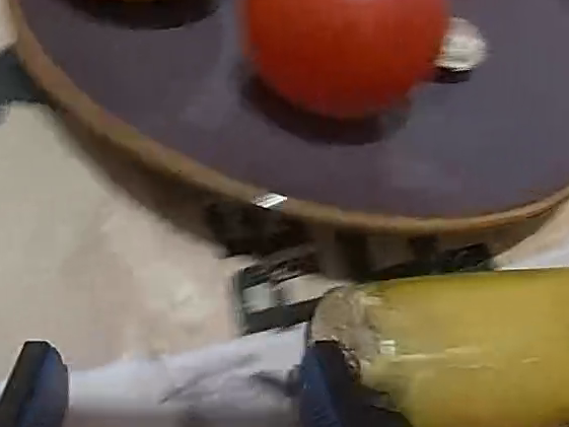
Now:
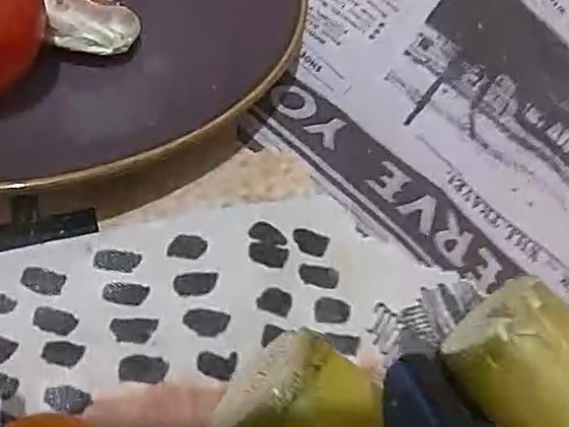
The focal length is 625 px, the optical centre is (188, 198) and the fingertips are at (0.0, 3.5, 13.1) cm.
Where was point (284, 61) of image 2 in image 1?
out of view
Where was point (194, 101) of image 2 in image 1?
[565, 128]
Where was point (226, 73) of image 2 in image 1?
out of view
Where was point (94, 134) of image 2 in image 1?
[489, 161]
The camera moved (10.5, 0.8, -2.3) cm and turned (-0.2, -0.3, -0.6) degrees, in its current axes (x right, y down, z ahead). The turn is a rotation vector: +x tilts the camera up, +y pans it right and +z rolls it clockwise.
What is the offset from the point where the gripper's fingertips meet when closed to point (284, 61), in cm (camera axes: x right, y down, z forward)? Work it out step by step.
Match in image 1: out of view, so can't triangulate
Estimated depth ≈ 17.9 cm
Right of the camera = (x − centre x) × depth / focal length = (284 − 188) × 17.9 / 625 = 2.7 cm
Down from the camera = (y − centre y) × depth / focal length = (61 − 198) × 17.9 / 625 = -3.9 cm
Offset = (right, down, depth) − fingertips = (2.7, -3.9, 17.9) − (0.0, 3.5, 13.1) = (2.7, -7.4, 4.8) cm
Is that point where the fingertips would close? no
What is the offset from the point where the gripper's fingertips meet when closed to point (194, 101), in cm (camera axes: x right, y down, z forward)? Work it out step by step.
Match in image 1: (565, 128)
Lens distortion: too large to triangulate
Estimated depth ≈ 17.9 cm
Right of the camera = (x − centre x) × depth / focal length = (194 − 188) × 17.9 / 625 = 0.2 cm
Down from the camera = (y − centre y) × depth / focal length = (101 − 198) × 17.9 / 625 = -2.8 cm
Offset = (right, down, depth) − fingertips = (0.2, -2.8, 17.9) − (0.0, 3.5, 13.1) = (0.2, -6.3, 4.8) cm
Is that point where the fingertips would close? no
